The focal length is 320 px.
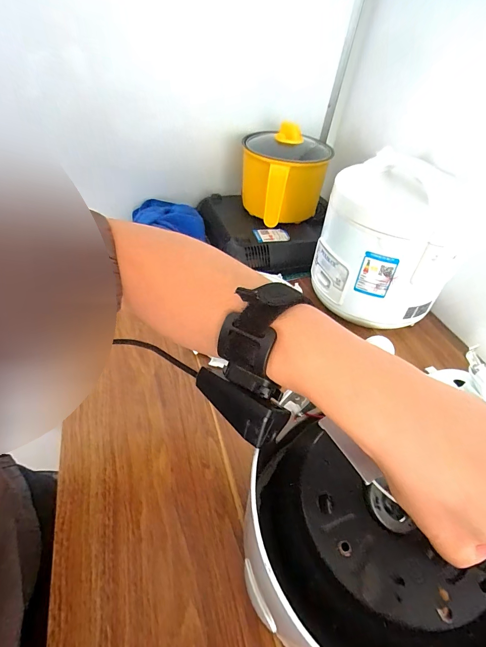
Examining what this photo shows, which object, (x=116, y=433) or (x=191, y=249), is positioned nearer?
(x=191, y=249)

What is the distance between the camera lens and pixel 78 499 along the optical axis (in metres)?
0.333

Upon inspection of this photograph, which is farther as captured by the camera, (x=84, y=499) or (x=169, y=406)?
(x=169, y=406)

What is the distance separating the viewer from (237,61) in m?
0.384

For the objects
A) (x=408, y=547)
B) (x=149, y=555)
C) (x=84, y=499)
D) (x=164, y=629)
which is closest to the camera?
(x=408, y=547)

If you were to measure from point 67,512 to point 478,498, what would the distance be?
0.350m

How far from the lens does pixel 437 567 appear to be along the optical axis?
0.197 m

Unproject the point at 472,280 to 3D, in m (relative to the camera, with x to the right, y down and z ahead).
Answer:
(0.344, -0.064, 0.480)

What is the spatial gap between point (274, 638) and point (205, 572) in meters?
0.074

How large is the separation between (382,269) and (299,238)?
0.732 feet

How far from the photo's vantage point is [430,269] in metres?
0.424

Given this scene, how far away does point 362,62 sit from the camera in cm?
67.3

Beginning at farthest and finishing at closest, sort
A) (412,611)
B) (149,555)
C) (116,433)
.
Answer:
(116,433) > (149,555) > (412,611)

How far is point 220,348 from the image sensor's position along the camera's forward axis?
207 millimetres

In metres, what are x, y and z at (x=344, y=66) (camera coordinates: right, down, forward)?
(0.194, -0.492, 0.625)

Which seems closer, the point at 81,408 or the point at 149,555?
the point at 149,555

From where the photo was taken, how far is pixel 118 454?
1.202 ft

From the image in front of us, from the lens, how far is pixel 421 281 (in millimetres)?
440

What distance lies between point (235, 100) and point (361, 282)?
1.061ft

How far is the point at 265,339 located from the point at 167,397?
10.72 inches

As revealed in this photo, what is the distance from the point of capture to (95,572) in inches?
11.38

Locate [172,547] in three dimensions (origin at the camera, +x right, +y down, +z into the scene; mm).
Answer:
(-67, 213, 306)

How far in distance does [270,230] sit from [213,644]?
1.906 feet
